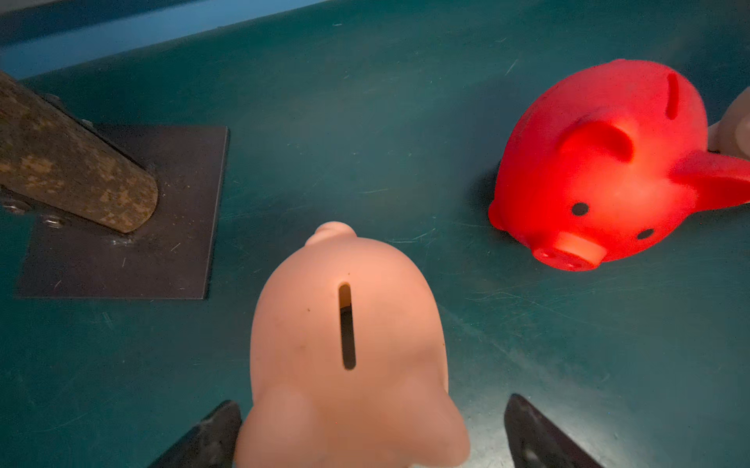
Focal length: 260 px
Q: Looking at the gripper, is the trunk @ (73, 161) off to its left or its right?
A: left
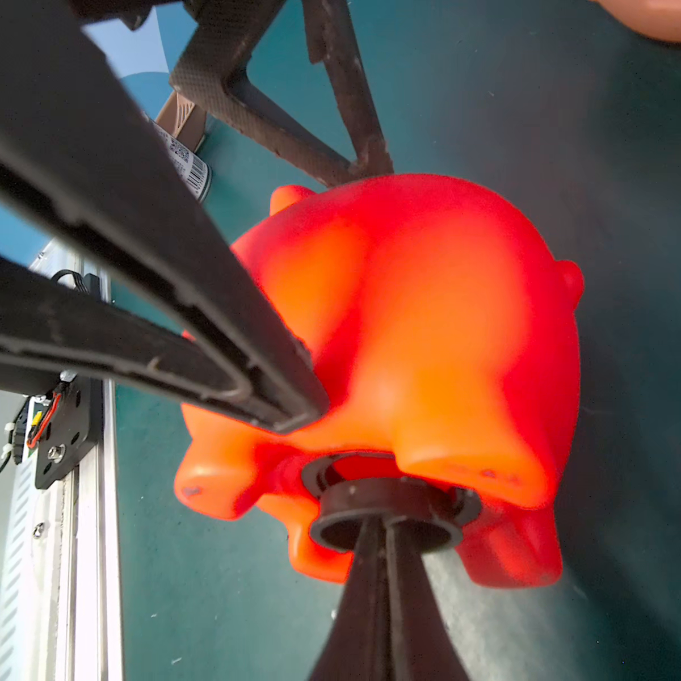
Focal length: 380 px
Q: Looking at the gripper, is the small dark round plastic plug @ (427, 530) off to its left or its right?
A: right
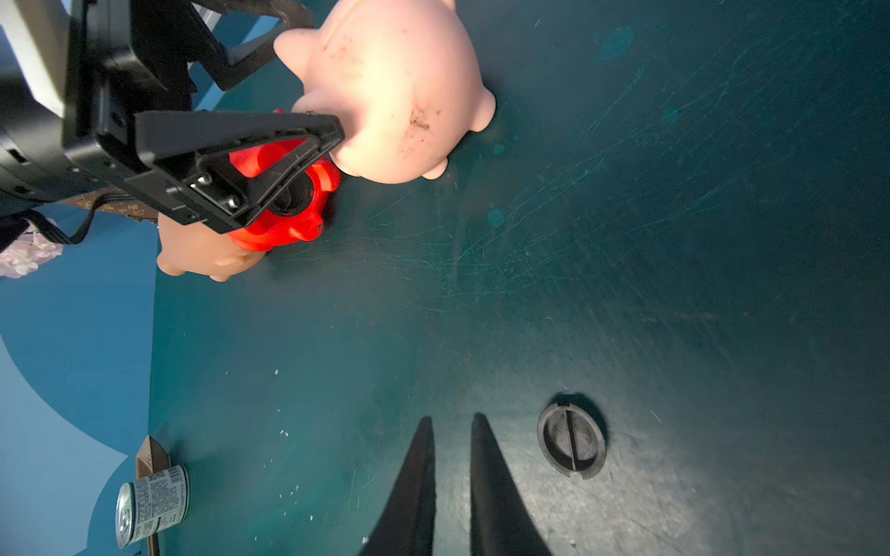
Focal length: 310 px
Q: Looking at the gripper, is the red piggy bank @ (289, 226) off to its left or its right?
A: left
